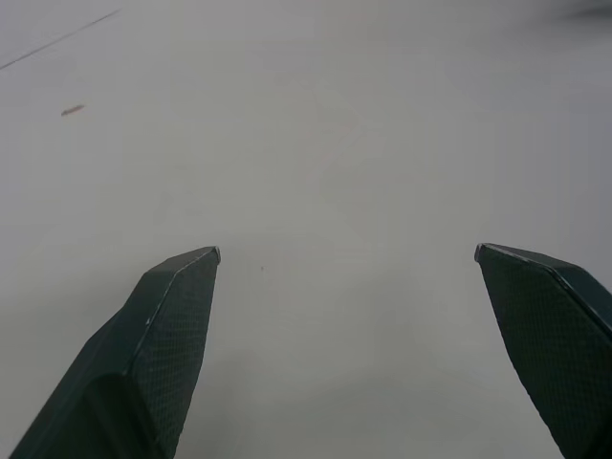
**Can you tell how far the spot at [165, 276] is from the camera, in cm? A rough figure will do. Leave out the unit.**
7

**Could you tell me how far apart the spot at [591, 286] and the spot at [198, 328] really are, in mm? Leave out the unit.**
78

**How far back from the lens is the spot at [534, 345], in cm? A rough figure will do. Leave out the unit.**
8

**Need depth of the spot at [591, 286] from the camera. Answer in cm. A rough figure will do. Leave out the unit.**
7

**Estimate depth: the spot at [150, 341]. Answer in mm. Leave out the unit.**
62

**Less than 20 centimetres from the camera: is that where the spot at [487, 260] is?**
Yes.

